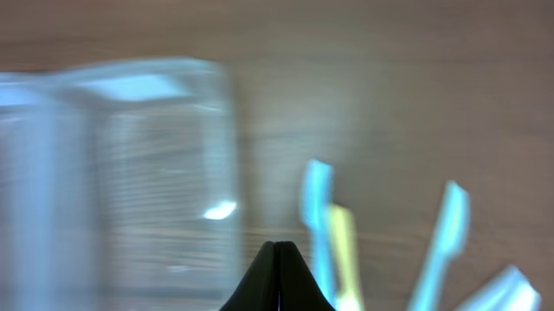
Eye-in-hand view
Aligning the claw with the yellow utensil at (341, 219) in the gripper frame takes 7.7 cm right and 13.5 cm down.
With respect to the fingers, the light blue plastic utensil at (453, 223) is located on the right.
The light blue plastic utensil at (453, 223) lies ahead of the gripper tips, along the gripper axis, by 18.4 cm.
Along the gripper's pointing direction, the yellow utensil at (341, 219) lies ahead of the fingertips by 19.5 cm.
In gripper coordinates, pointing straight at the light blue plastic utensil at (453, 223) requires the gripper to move down.
